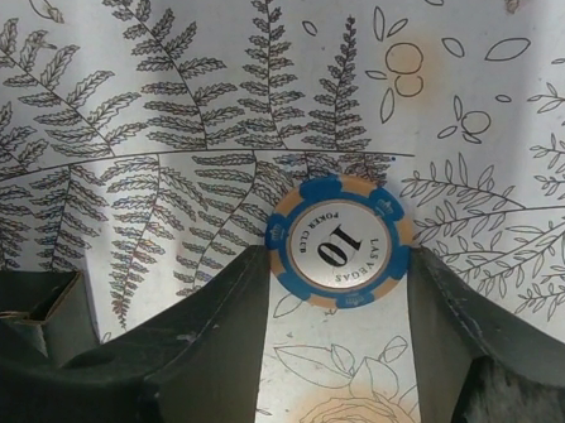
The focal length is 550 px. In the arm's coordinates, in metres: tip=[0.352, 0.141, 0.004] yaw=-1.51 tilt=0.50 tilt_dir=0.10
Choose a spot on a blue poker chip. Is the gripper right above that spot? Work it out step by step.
Blue poker chip: pixel (338, 230)
Going straight down, the gripper lands at: (338, 257)
Offset right in the image ≈ 0.000 m
Offset up in the image ≈ 0.008 m
Image right, in the arm's axes = (cos(yaw), sin(yaw)) = (cos(-1.51), sin(-1.51)) = (0.061, -0.998)
Image up, in the arm's axes = (-sin(yaw), cos(yaw)) = (0.998, 0.061)
Move = offset right · image right + offset up · image up = 0.000 · (0.061, -0.998) + 0.008 · (0.998, 0.061) = (0.008, 0.000) m
Goal = tip + move = (0.352, 0.141) + (0.008, 0.000) = (0.360, 0.141) m
Length of the move = √(0.008² + 0.000²) = 0.008 m
Lined up (within 0.02 m)? 0.008 < 0.02, so yes
